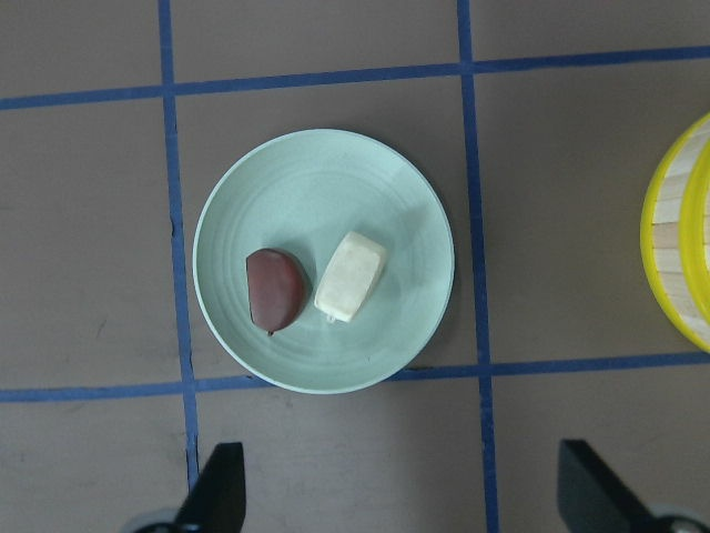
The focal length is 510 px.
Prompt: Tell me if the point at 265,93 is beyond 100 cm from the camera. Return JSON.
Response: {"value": false}

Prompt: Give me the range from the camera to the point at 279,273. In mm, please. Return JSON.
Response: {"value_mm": 379}

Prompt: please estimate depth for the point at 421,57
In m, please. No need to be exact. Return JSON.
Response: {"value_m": 0.41}

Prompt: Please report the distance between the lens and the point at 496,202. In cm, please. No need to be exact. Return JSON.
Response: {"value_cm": 41}

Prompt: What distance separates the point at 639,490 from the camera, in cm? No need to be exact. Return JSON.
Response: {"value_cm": 41}

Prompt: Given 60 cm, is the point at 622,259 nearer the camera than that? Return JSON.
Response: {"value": true}

